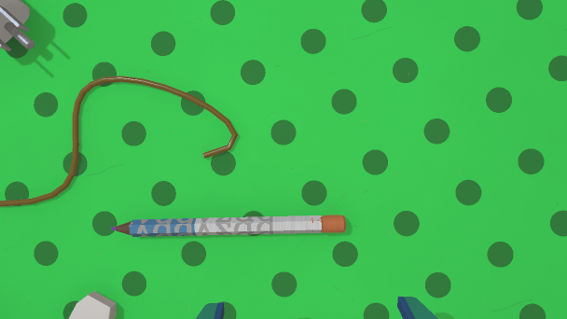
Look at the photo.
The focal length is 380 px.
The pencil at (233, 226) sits 19 centimeters from the camera.
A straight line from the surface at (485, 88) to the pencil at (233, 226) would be 14 centimeters long.
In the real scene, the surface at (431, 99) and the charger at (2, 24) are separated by 22 centimeters, point to point.
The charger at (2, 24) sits 19 centimeters from the camera.
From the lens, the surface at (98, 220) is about 20 centimeters away.
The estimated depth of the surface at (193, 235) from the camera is 19 centimeters.
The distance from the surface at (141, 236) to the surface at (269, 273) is 7 centimeters.
